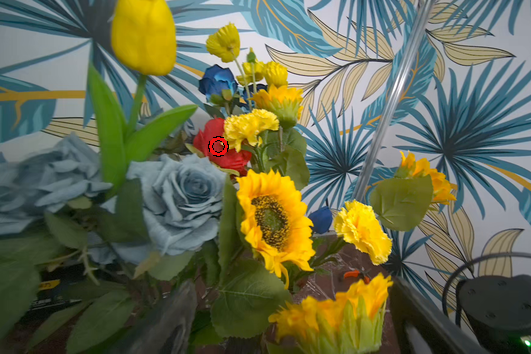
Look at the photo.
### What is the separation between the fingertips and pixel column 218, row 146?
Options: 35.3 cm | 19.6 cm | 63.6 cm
19.6 cm

